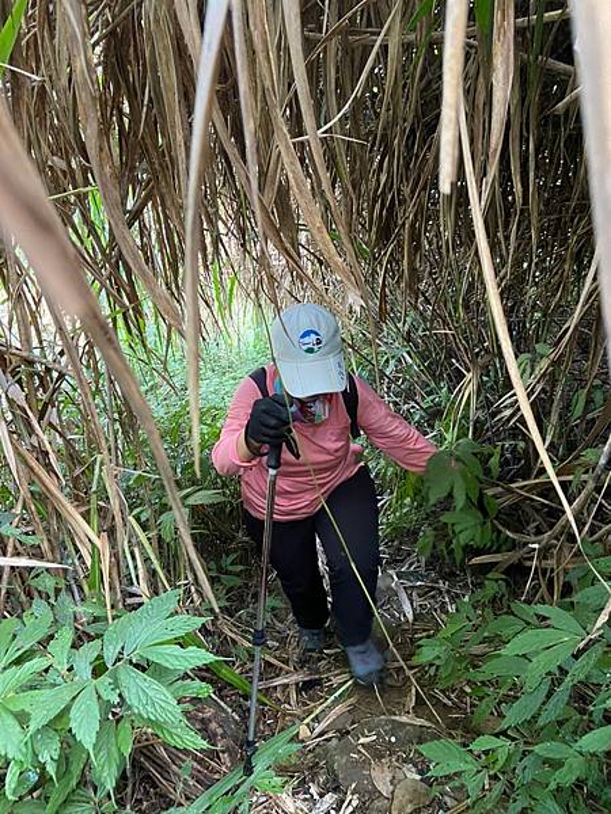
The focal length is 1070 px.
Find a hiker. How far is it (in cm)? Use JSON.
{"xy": [318, 478], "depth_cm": 329.4}
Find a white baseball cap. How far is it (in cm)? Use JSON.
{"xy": [308, 350], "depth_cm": 301.7}
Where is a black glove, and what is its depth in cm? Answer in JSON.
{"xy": [269, 421], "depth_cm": 295.9}
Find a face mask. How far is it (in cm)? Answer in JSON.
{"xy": [307, 407], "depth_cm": 316.4}
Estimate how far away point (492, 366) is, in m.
3.650
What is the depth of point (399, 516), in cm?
388.5
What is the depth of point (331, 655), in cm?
348.7
